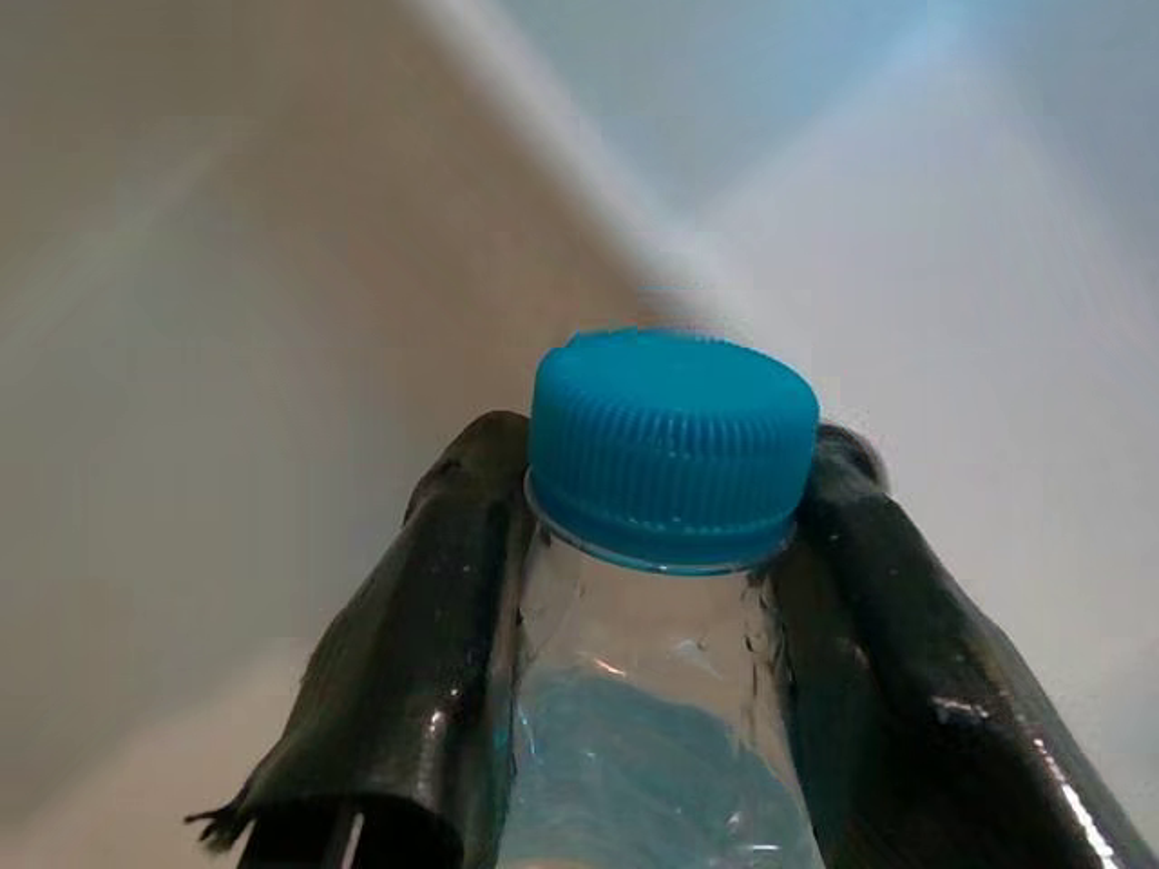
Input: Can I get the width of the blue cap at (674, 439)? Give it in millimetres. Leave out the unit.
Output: 27
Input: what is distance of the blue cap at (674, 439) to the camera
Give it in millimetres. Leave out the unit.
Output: 65
